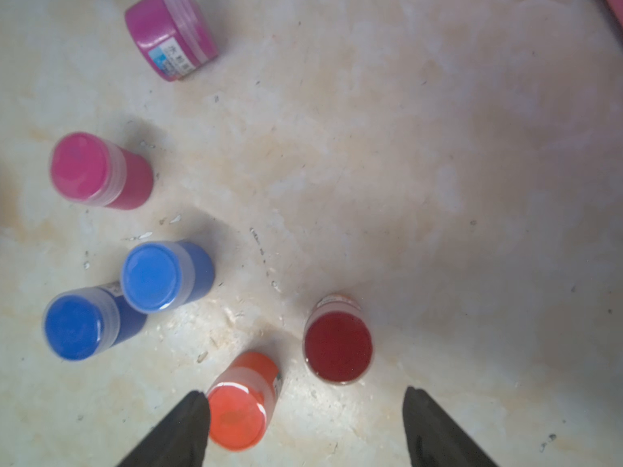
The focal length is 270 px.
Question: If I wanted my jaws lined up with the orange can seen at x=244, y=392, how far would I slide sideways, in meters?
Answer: Probably 0.030 meters to the left.

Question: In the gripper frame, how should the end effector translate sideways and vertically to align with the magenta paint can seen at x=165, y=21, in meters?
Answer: Shift 0.070 meters to the left and 0.117 meters up.

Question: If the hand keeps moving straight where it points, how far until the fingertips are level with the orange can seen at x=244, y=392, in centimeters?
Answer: About 1.9 centimeters.

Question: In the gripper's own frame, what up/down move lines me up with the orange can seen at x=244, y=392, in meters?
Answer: The up/down offset of the orange can seen at x=244, y=392 from the tool axis, in the gripper's own frame, is 0.026 meters down.

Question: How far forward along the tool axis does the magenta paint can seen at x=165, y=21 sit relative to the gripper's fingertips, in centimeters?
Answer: Estimated 9.8 centimeters.

